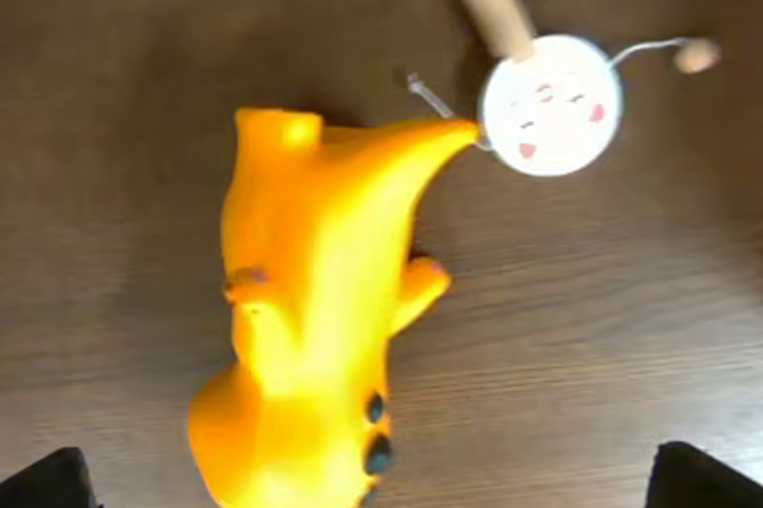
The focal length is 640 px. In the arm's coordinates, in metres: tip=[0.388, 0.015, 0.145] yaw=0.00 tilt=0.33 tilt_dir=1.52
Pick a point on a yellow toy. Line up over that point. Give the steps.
Yellow toy: at (326, 293)
Where the gripper would land: (370, 326)
Gap right in the image ~ -0.013 m
Gap up in the image ~ 0.012 m
Image right, in the arm's axes = (cos(yaw), sin(yaw)) = (cos(0.00), sin(0.00)) = (1.000, 0.000)
Image up, in the arm's axes = (-sin(yaw), cos(yaw)) = (0.000, 1.000)
Move = gap right * image right + gap up * image up = -0.013 * (1.000, 0.000) + 0.012 * (0.000, 1.000) = (-0.013, 0.012) m
Target = tip + move = (0.388, 0.015) + (-0.013, 0.012) = (0.375, 0.027) m
Distance to move = sqrt((-0.013)**2 + 0.012**2) = 0.018 m
Lined up already (within 0.02 m)? 0.018 < 0.02, so yes
